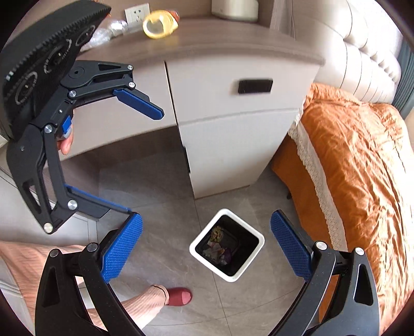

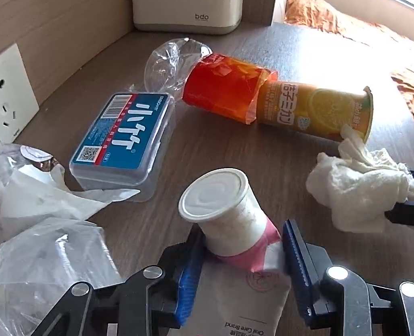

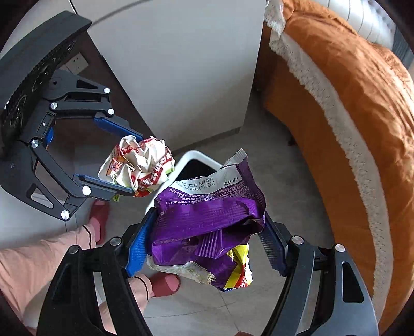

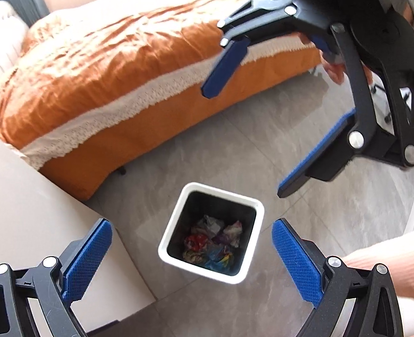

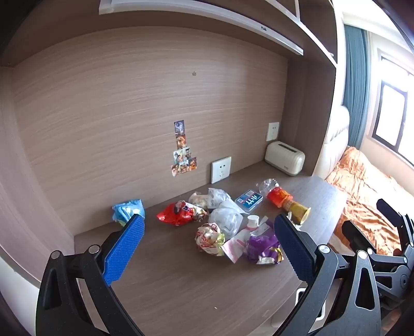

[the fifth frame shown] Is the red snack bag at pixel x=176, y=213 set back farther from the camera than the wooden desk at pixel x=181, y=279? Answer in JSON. {"result": true}
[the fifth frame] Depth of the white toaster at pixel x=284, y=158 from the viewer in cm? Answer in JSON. {"result_cm": 59.8}
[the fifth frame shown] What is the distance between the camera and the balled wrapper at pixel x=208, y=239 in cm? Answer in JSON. {"result_cm": 31.3}
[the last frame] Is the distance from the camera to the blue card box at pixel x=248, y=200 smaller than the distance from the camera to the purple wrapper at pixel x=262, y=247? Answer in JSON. {"result": false}
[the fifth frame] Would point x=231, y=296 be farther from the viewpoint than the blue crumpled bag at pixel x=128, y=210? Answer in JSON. {"result": false}
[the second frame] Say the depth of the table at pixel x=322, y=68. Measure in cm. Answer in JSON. {"result_cm": 27.9}
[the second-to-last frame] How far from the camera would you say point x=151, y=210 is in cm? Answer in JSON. {"result_cm": 74.7}
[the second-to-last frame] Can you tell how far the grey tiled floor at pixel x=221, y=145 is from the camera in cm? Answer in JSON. {"result_cm": 88.5}
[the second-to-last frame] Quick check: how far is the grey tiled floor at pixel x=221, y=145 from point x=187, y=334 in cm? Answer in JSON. {"result_cm": 79.2}
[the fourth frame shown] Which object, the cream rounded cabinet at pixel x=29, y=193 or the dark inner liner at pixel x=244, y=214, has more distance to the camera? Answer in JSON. {"result": "dark inner liner"}
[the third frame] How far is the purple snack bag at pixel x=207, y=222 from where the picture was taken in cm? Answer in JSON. {"result_cm": 8.5}
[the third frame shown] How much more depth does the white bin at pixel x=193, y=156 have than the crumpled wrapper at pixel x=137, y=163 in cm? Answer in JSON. {"result_cm": 23.9}
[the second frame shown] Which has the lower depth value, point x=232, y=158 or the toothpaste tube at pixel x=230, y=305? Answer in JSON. {"result": "toothpaste tube at pixel x=230, y=305"}
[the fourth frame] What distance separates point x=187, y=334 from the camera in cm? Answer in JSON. {"result_cm": 51.4}
